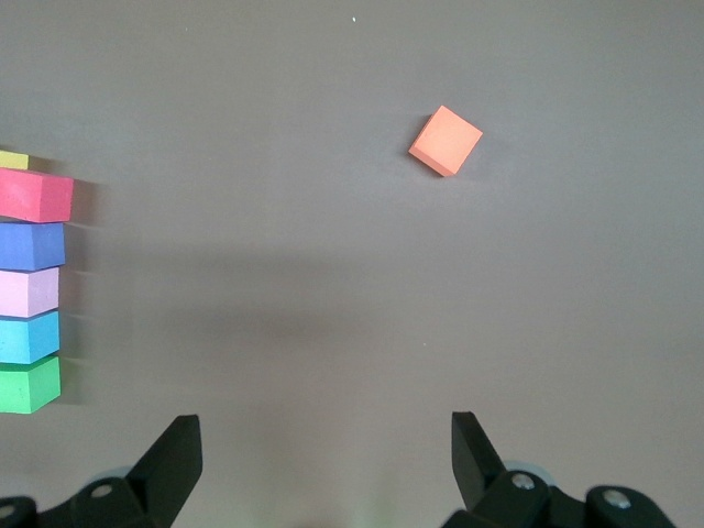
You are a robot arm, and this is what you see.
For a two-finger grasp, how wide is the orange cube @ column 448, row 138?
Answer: About 0.064m
